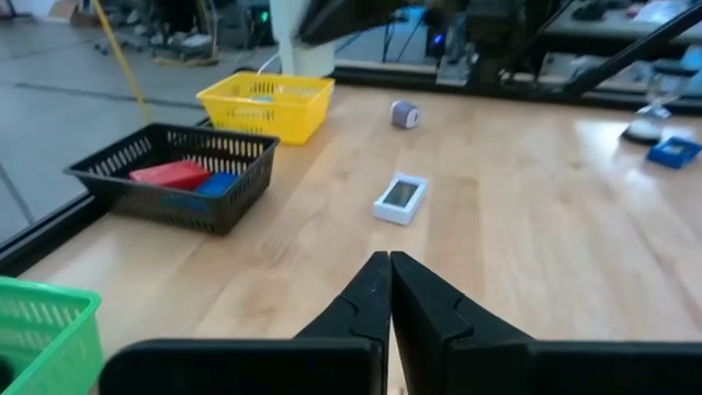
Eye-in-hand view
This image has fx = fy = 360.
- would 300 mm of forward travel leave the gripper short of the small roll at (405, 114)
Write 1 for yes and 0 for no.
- 1
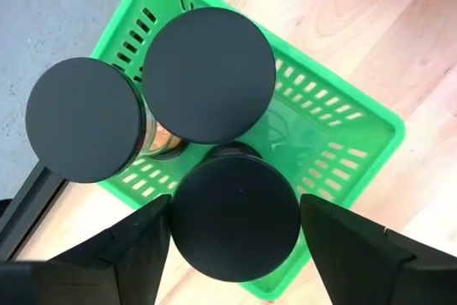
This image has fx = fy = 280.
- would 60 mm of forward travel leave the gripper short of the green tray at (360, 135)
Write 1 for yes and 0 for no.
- 0
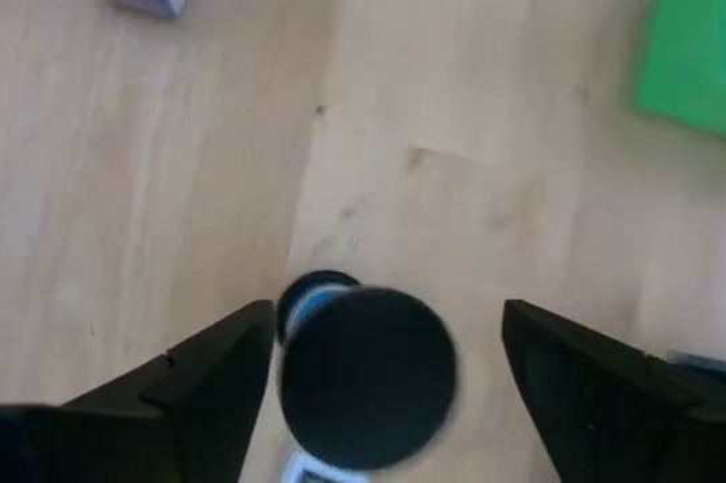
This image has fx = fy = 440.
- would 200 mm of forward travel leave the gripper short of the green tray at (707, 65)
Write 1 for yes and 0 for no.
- 0
